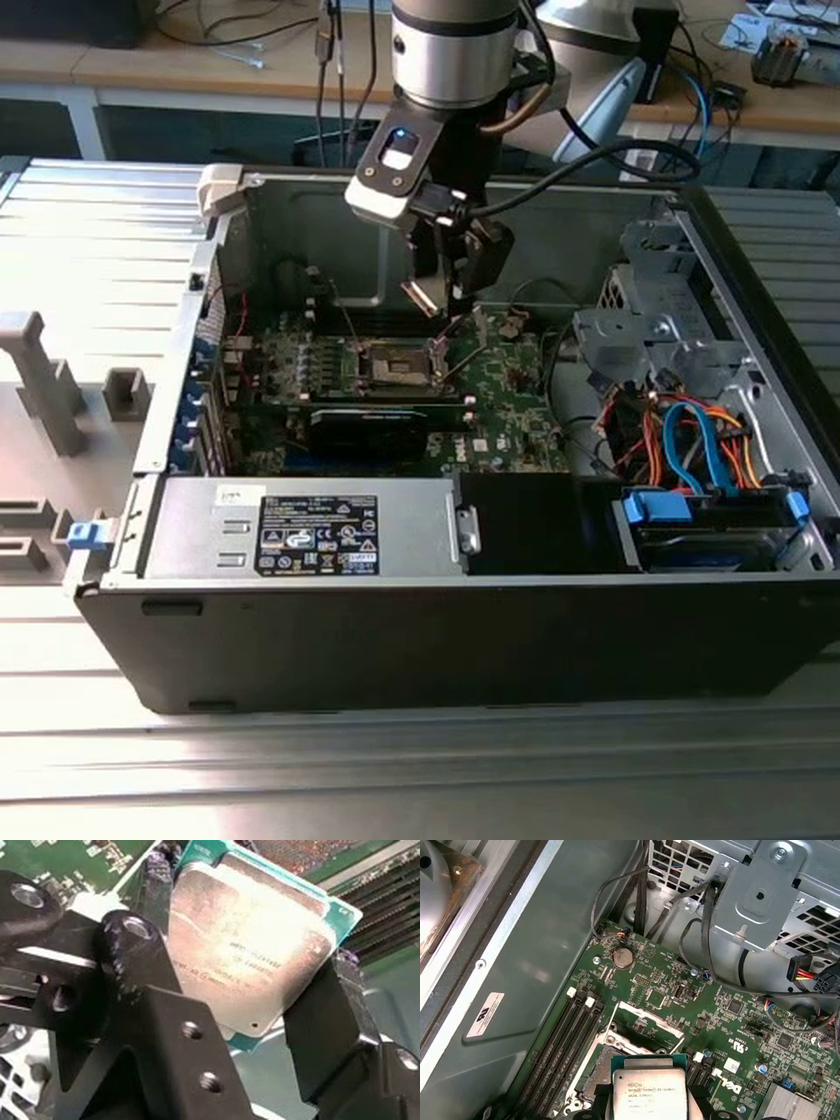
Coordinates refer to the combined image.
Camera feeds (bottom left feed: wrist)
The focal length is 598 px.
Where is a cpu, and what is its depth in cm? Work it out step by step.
Position in the image: (251, 950)
Edges: (168, 903), (307, 984)
Size in the image = √((307 - 168)² + (984 - 903)²) = 161 px
Actual size ≈ 4.1 cm
Depth = focal length · actual size / size in the image = 598 · 4.1 / 161 = 15.2 cm
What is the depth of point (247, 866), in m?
0.14
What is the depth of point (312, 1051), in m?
0.14
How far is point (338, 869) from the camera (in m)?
0.25
